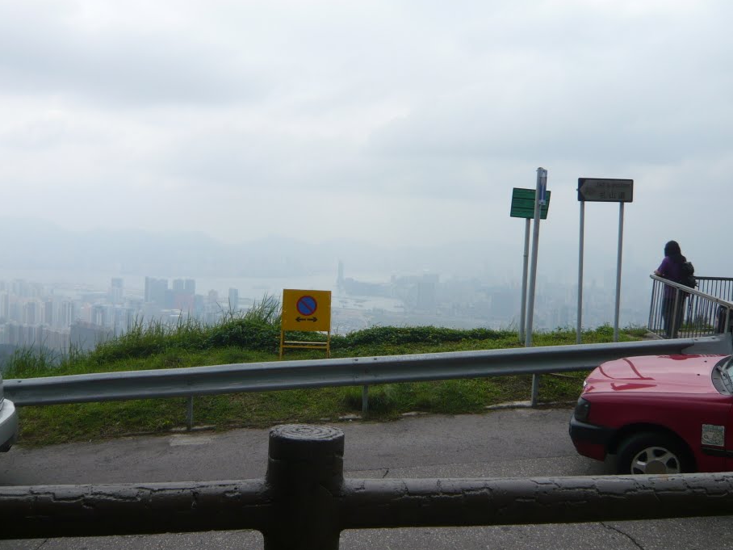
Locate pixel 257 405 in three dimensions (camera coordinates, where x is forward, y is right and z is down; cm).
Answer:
(862, -126, 151)

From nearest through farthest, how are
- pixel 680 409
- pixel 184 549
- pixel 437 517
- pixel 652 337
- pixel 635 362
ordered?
pixel 437 517, pixel 184 549, pixel 680 409, pixel 635 362, pixel 652 337

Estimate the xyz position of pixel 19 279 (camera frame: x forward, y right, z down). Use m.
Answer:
(44.07, -20.64, 0.24)

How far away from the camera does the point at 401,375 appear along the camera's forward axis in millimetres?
8305

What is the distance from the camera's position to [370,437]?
24.6ft

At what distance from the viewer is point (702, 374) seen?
635cm

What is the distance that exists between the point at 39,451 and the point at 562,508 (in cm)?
666

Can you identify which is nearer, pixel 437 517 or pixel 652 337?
pixel 437 517

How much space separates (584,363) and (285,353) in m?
4.38

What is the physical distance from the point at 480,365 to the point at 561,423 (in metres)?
1.08

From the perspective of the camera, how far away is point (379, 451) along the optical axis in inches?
277

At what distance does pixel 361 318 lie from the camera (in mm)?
16142

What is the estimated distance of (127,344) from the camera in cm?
1126

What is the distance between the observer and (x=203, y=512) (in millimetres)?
1955

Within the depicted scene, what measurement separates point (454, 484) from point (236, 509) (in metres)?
0.60

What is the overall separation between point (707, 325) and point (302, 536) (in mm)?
10873

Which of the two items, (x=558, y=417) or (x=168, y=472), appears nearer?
(x=168, y=472)

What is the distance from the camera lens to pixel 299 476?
191cm

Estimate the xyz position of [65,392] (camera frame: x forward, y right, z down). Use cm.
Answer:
(797, -323, 126)

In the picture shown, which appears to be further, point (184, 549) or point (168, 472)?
point (168, 472)

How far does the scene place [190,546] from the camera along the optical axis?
4852 mm

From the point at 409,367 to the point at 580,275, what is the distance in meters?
4.08

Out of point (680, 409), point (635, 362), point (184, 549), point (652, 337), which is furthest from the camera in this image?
point (652, 337)
